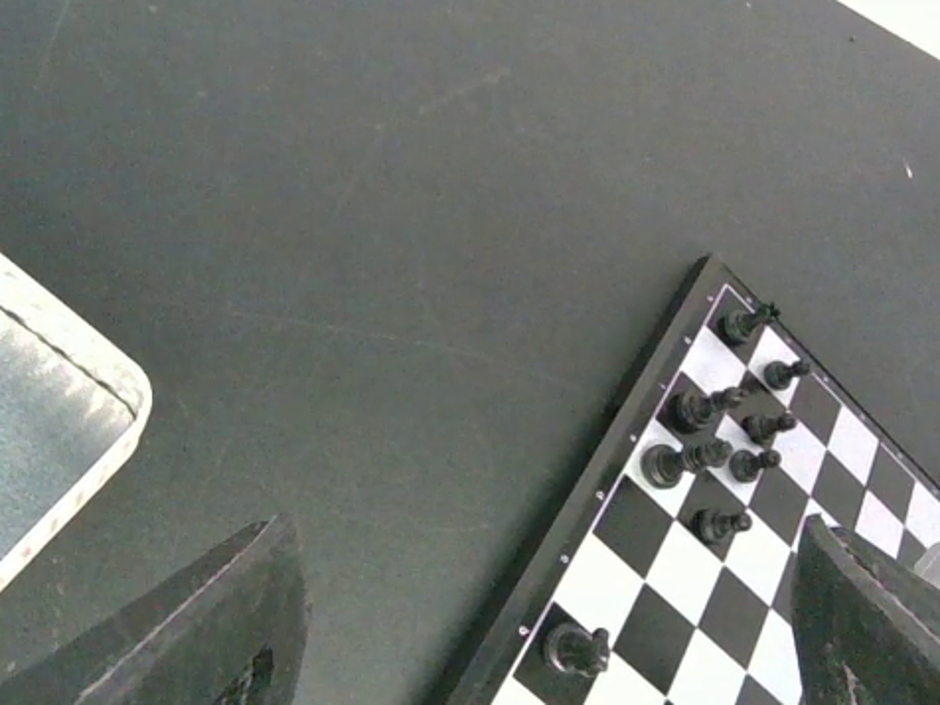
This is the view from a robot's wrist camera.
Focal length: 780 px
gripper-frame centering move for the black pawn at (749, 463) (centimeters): 8.9 right; 15.1 down
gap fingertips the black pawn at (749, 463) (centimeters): 28.1
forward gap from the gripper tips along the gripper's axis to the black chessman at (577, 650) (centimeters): 13.1
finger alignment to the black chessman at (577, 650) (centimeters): 0.8 right; 17.0 down
